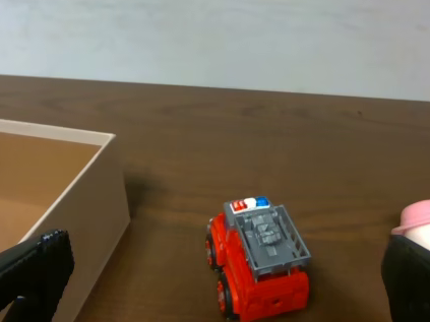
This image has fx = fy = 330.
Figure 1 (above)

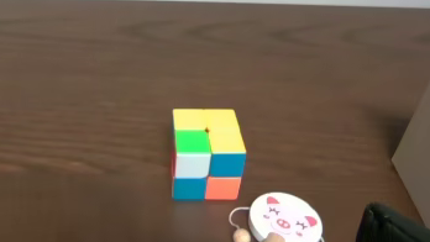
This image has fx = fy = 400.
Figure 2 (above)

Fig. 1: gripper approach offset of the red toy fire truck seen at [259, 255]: 9.7 cm.
